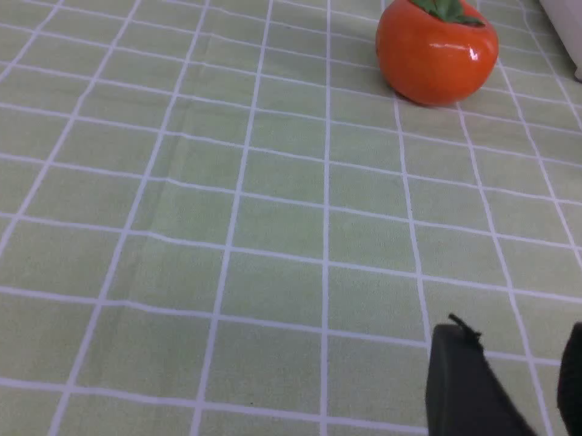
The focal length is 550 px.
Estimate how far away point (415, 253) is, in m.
0.286
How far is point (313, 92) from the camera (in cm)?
37.6
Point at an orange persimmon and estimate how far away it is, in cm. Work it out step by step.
Pixel: (436, 51)
Edge pixels: (376, 53), (498, 53)
Span in the image = 498 − 376 = 122 px
Real span ≈ 7.7 cm
Depth = focal length × real span / span in the image = 550 × 7.7 / 122 = 34.7 cm
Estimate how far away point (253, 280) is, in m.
0.249
